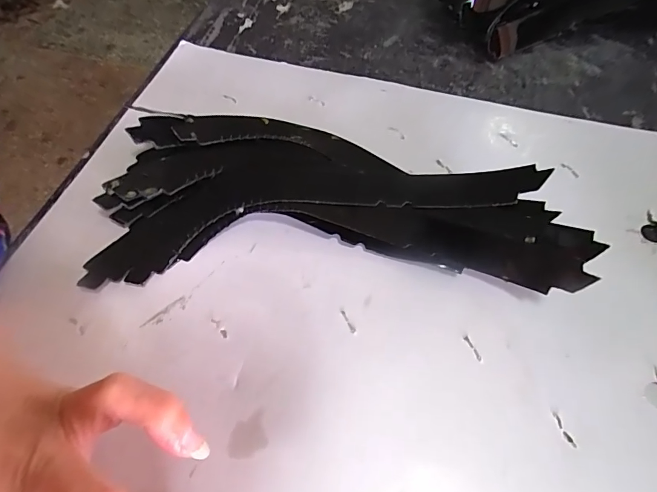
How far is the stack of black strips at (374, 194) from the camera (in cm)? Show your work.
Endpoints: (109, 244), (606, 247)
True span ≈ 24.3 cm
Span in pixels = √((606 - 109)² + (247 - 244)²) = 497 px
Focal length ≈ 410 px
Depth = focal length · true span / span in pixels = 410 · 24.3 / 497 = 20.0 cm
